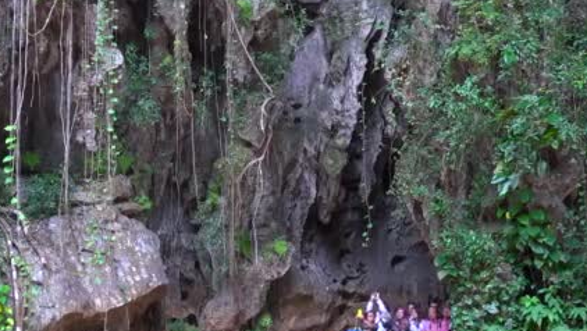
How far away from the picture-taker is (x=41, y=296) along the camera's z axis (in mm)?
8997

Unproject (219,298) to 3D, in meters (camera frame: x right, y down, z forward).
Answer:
(-1.12, 1.99, 11.19)

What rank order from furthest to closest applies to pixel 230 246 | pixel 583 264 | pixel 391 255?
pixel 391 255 > pixel 230 246 > pixel 583 264

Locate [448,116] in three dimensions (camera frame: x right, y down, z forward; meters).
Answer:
(1.86, -0.59, 9.10)

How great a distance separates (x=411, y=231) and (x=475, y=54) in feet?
19.1

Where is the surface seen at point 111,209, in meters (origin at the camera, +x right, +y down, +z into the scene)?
(-2.51, 0.60, 10.28)

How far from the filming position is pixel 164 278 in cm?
1042

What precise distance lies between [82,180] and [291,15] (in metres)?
4.53

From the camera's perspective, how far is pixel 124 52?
1140 cm

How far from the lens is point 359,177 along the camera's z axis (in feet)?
43.8

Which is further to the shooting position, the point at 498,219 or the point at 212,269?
the point at 212,269

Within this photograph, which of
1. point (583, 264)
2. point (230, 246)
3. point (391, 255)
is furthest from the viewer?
point (391, 255)

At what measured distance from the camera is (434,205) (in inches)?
368

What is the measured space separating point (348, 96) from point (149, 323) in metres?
4.89

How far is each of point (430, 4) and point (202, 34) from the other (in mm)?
3724

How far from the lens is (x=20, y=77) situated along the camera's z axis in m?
8.88

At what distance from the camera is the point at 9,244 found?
352 inches

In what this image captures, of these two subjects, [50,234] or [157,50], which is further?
[157,50]

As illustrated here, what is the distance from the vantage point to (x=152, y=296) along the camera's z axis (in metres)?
10.3

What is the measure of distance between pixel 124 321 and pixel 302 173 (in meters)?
4.10

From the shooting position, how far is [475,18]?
902 cm

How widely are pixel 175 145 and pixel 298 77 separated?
103 inches

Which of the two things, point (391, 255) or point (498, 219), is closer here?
point (498, 219)
